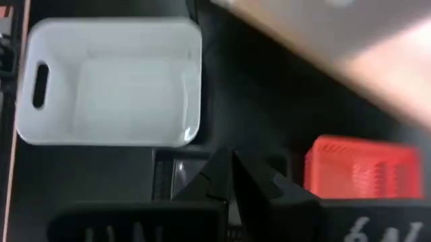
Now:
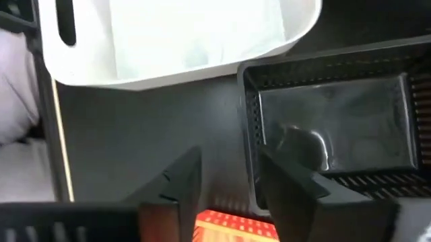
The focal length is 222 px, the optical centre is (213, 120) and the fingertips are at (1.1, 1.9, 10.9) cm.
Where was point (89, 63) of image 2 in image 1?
[51, 123]
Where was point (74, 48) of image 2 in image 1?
[41, 112]
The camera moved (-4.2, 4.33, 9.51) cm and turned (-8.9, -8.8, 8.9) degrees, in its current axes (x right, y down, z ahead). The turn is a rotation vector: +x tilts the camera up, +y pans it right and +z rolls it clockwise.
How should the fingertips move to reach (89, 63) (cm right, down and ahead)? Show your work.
Match in image 1: (51, 123)
Lens distortion: small
Corrected for the turn = (51, 123) rotated by (8.9, 8.8, -8.9) degrees = (98, 110)
Disparity in y = 110 - 63 = 47 px
Pixels from centre = 110 - 120 = -10 px
Depth = (focal length * move down - pixels from centre * move ahead) / disparity = (222 * 4.33 - (-10) * 9.51) / 47 = (961.26 - (-95.1)) / 47 = 1056.36 / 47 = 22.5 cm
Right of the camera ~ -12.7 cm
Down from the camera ~ -5.9 cm
From the fingertips = (right, down, depth) - fingertips = (-12.7, -5.9, 22.5) - (1.1, 1.9, 10.9) = (-13.8, -7.8, 11.6) cm
Between the fingers? no
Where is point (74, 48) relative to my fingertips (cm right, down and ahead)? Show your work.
Match in image 1: (41, 112)
Lens distortion: small
Corrected for the turn = (41, 112) rotated by (8.9, 8.8, -8.9) degrees = (87, 102)
Disparity in y = 102 - 48 = 54 px
Pixels from centre = 102 - 120 = -18 px
Depth = (focal length * move down - pixels from centre * move ahead) / disparity = (222 * 4.33 - (-18) * 9.51) / 54 = (961.26 - (-171.18)) / 54 = 1132.44 / 54 = 21.0 cm
Right of the camera ~ -13.4 cm
Down from the camera ~ -6.9 cm
From the fingertips = (right, down, depth) - fingertips = (-13.4, -6.9, 21.0) - (1.1, 1.9, 10.9) = (-14.5, -8.8, 10.1) cm
Between the fingers? no
